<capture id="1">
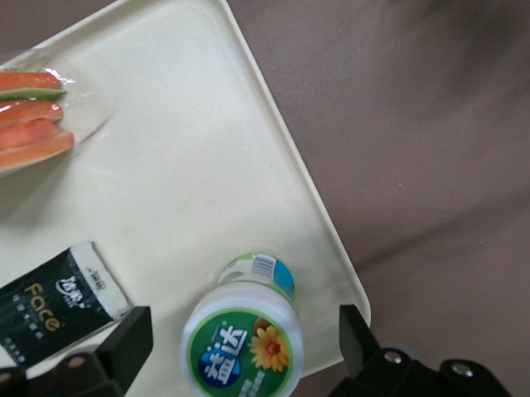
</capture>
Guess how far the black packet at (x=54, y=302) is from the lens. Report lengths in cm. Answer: 19.3 centimeters.
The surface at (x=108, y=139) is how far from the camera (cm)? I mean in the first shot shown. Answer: 21.1 centimeters.
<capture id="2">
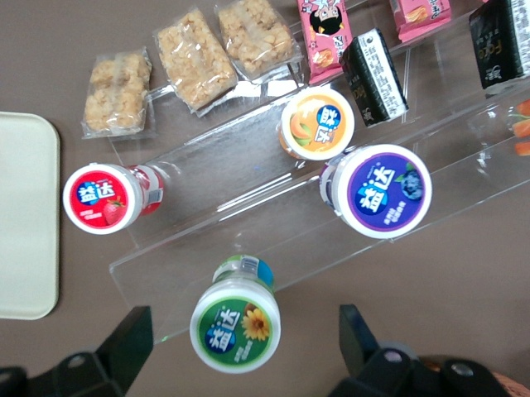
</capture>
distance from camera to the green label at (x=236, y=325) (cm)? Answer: 18.9 centimeters.
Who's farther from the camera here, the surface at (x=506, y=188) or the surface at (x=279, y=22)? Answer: The surface at (x=279, y=22).
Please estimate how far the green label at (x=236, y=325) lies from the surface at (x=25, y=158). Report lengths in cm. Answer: 38.3 centimeters.
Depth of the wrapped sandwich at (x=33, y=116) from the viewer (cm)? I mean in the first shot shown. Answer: 19.0 centimeters.
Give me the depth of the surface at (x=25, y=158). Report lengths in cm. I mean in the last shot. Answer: 40.3 centimeters.
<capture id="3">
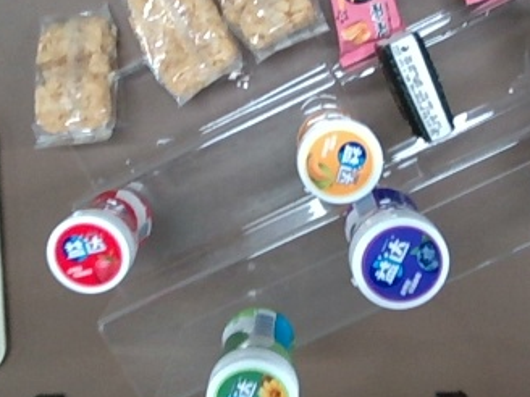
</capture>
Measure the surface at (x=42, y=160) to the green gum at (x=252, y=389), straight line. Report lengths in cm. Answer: 32.2 centimeters.
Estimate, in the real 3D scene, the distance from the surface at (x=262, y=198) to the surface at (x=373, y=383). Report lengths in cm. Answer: 21.8 centimeters.
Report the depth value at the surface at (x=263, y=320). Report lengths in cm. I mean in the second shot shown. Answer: 18.7 centimeters.
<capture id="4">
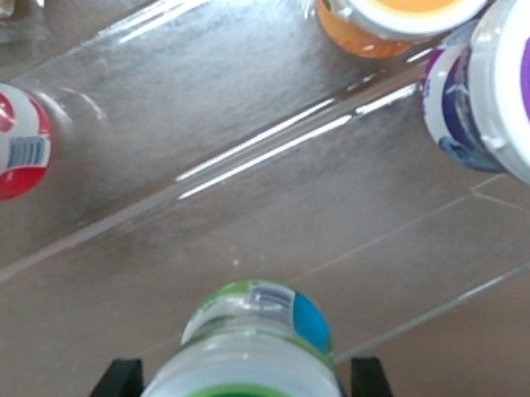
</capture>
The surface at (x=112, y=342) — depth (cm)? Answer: 22.1 centimeters.
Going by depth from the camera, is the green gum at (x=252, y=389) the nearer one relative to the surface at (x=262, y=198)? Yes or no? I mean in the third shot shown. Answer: Yes.
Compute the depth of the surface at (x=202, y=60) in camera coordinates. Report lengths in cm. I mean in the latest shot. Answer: 34.6 centimeters.
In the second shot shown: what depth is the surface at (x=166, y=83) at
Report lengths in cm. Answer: 39.0 centimeters.
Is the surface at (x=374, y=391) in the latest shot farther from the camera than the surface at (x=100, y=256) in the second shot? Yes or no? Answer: No.
